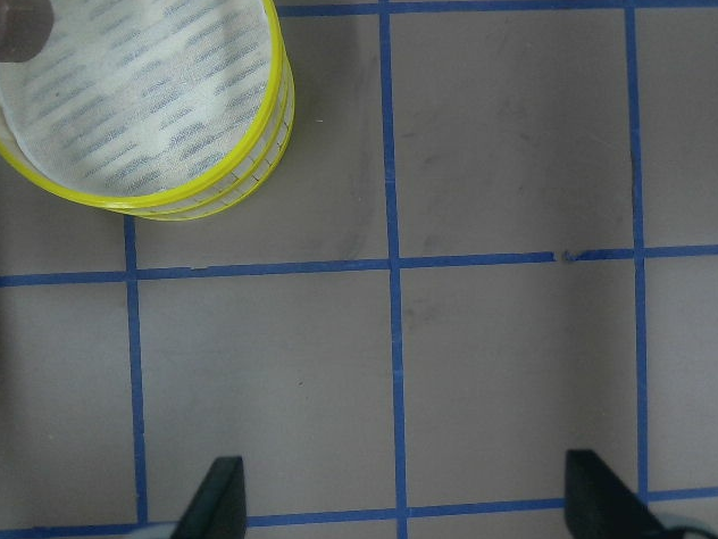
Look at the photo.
Where along the depth axis is the surface at (232, 500), counting from the camera, in m?
Answer: 0.133
How far off is the surface at (402, 187) from whoever took this picture, in m?
Answer: 0.493
Quick one: depth of the surface at (186, 422), in m?
Answer: 0.493
What is the Euclidean distance between the surface at (232, 500) and the surface at (347, 49), in m?
Answer: 0.441
How far off is the surface at (620, 364) from whoever took this picture, in m?
Answer: 0.506
Can you tell how far the surface at (646, 430) is from the camera, in m?
Answer: 0.508
The surface at (497, 297) is how far from the camera, in m?
Answer: 0.499
Depth of the surface at (347, 49) from the viewer, in m?
Answer: 0.487
